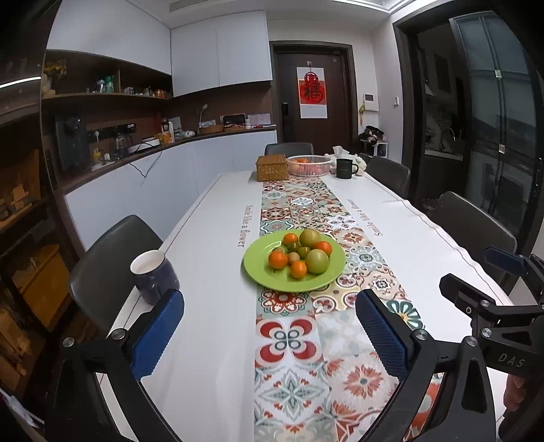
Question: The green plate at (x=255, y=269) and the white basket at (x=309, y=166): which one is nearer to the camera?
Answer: Looking at the green plate at (x=255, y=269) and the white basket at (x=309, y=166), the camera sits closer to the green plate.

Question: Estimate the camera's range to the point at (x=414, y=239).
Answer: The image puts the point at (x=414, y=239) at a depth of 48.0 centimeters.

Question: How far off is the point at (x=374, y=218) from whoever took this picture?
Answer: The point at (x=374, y=218) lies at roughly 60.2 centimeters from the camera.

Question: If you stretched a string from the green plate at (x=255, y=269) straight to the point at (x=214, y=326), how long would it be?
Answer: The point at (x=214, y=326) lies at a distance from the green plate at (x=255, y=269) of about 14.8 centimeters.

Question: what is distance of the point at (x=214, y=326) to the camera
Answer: From the viewpoint of this photo, the point at (x=214, y=326) is 31.8 centimeters away.

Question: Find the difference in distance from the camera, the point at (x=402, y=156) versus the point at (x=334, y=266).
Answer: Measured from the camera, the point at (x=402, y=156) sits behind the point at (x=334, y=266) by 124.5 centimeters.

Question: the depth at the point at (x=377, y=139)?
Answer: Along the camera's viewing axis, the point at (x=377, y=139) is 188.0 centimeters out.

